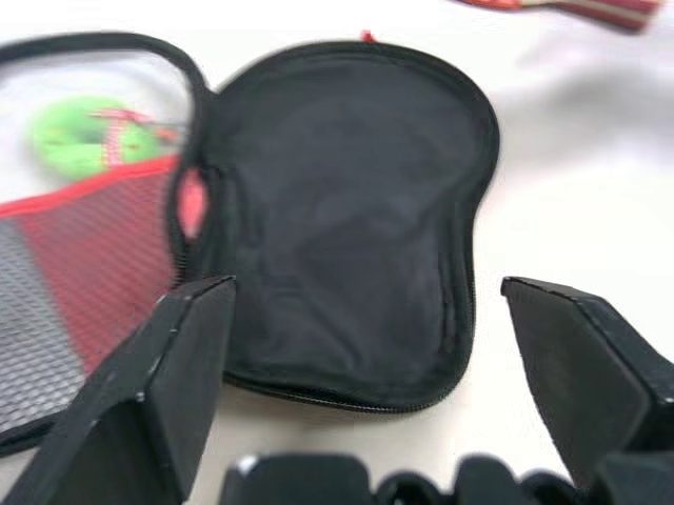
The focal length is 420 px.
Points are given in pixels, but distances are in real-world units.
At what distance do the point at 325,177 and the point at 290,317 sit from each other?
7.1 centimetres

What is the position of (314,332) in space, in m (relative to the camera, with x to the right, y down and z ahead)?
(-0.009, 0.031, 0.162)

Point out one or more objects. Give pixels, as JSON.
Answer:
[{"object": "green ball", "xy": [80, 132]}]

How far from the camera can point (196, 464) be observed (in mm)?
72

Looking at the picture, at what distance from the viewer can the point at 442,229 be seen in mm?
192

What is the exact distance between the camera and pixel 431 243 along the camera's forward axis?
7.40 inches

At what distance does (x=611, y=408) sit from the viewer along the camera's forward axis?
0.065 m

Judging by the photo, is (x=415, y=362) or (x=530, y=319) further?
(x=415, y=362)

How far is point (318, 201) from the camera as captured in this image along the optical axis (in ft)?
0.627

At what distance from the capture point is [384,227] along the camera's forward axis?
7.48 inches

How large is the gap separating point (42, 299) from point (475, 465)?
166mm

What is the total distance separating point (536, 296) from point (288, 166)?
0.141m

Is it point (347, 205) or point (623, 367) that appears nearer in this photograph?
point (623, 367)

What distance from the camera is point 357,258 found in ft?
0.599

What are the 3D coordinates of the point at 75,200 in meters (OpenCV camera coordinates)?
(-0.115, -0.024, 0.182)

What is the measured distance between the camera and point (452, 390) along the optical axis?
0.502 ft

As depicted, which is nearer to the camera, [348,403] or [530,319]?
[530,319]

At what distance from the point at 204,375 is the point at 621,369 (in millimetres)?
69
